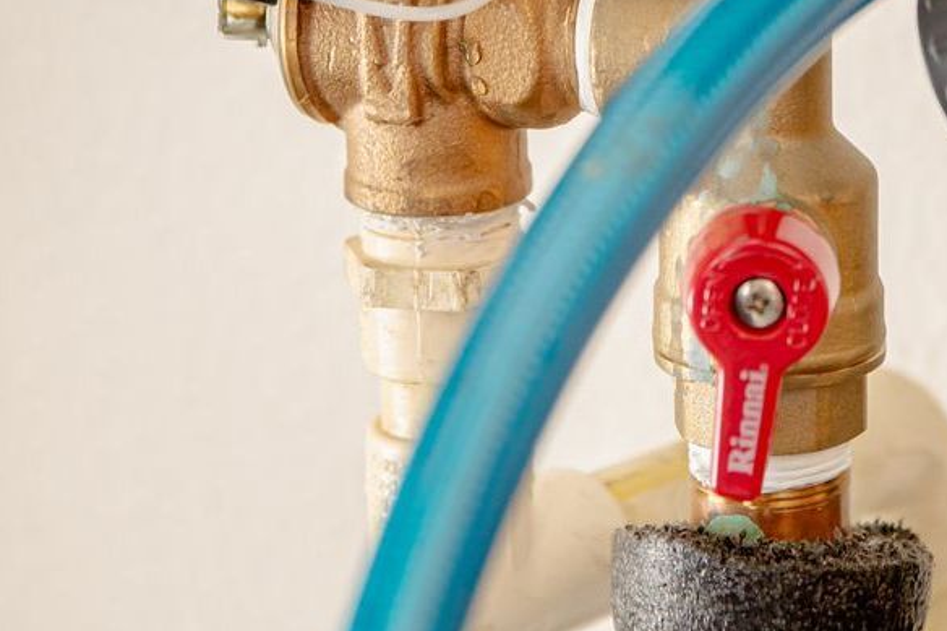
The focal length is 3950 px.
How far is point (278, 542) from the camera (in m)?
0.823
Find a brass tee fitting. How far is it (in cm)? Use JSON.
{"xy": [440, 72], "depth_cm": 62.2}
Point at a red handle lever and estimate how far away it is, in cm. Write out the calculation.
Pixel: (756, 326)
Edges: (737, 497), (769, 211)
Apparent size = √((769 - 737)² + (497 - 211)²) = 288 px
Actual size ≈ 4.3 cm
Distance from the camera = focal length · actual size / apparent size = 3950 · 4.3 / 288 = 59.0 cm
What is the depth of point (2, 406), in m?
0.831
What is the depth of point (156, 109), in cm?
80.9
